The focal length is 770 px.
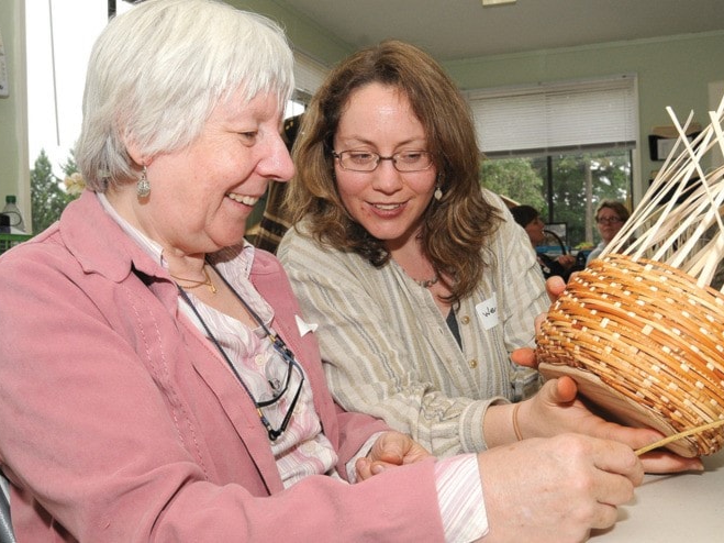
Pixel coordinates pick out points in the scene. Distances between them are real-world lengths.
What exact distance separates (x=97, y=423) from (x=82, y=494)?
0.22 feet

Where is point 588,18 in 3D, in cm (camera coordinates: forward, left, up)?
(662, -196, 219)

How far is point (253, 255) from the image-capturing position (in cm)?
134

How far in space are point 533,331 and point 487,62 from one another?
6711 mm

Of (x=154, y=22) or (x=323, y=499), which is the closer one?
(x=323, y=499)

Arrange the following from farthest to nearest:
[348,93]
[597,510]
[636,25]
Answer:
1. [636,25]
2. [348,93]
3. [597,510]

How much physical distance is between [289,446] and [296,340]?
20cm

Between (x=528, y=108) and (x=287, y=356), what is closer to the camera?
(x=287, y=356)

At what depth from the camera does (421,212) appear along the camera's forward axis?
5.29 feet

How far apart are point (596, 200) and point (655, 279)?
23.7ft

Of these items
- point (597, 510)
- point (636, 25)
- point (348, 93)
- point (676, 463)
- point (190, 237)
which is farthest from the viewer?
point (636, 25)

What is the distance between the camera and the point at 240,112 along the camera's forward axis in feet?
3.42

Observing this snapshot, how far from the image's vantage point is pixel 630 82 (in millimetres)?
7476

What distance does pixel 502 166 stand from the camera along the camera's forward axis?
25.7ft

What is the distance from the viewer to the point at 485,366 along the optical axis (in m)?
1.60

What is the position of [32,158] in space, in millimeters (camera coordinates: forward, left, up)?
(3467, 1474, 504)

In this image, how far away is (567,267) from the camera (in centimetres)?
565

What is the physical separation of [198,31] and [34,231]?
282 cm

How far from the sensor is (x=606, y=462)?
0.73 m

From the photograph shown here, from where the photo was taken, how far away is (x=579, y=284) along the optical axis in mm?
796

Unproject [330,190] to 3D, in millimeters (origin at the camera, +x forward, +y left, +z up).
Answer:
(1585, 65, 166)

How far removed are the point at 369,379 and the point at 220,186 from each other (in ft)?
1.51

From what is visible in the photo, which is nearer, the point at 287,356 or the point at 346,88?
the point at 287,356
